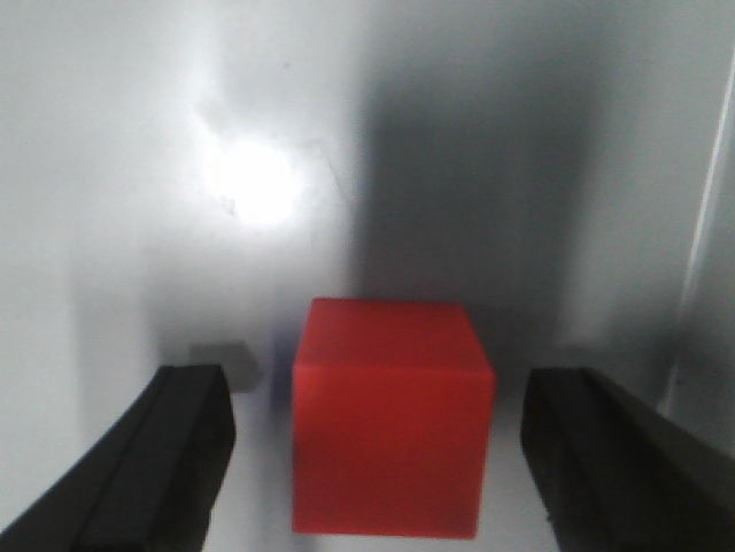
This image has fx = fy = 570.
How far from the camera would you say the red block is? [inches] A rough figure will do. 4 in
